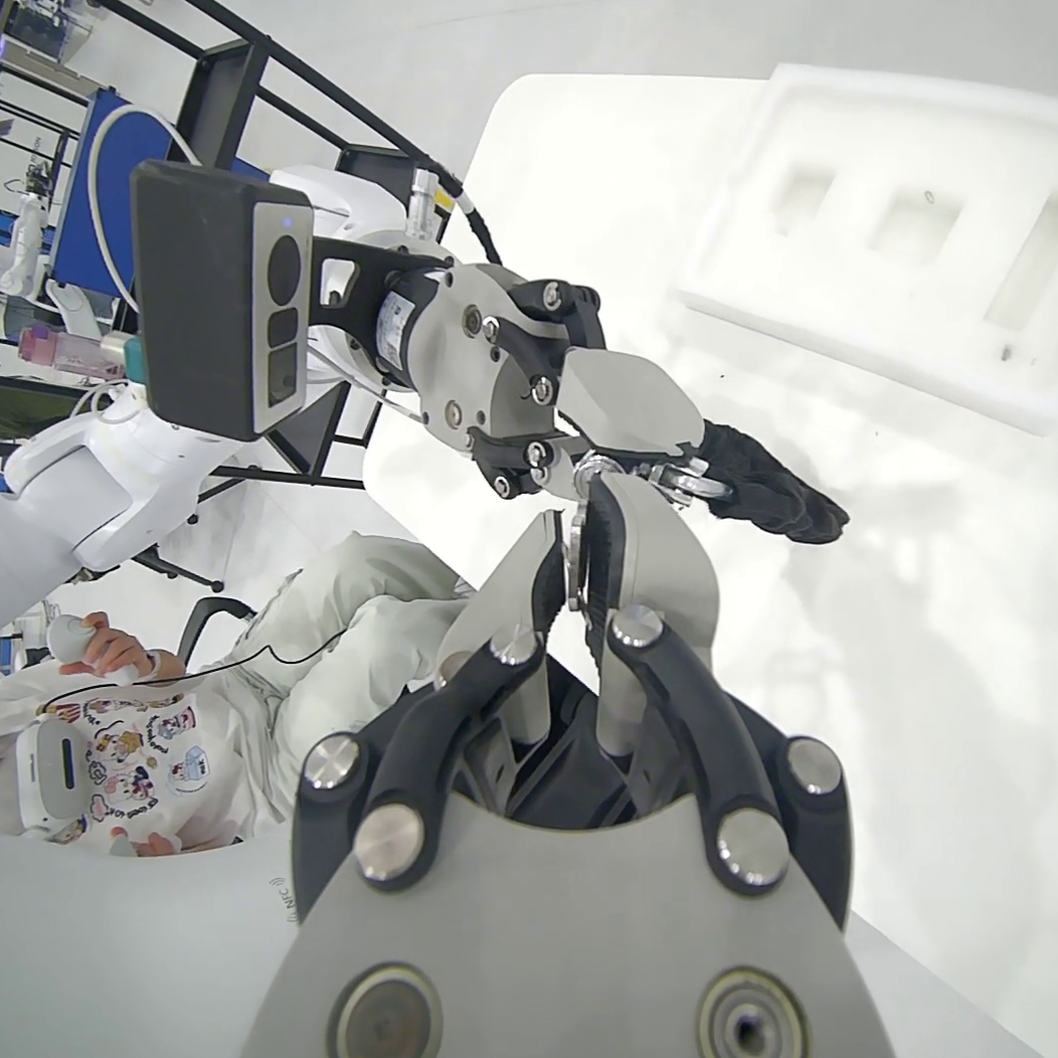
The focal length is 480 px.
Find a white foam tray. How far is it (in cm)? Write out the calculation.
Pixel: (871, 310)
Opposite edges: (880, 373), (986, 85)
Apparent size = sqrt((986 - 880)^2 + (373 - 85)^2) = 307 px
True size ≈ 21.3 cm
Distance = focal length * true size / apparent size = 480 * 21.3 / 307 = 33.3 cm
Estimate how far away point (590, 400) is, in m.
0.159
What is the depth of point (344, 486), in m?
1.212
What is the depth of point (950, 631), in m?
0.337
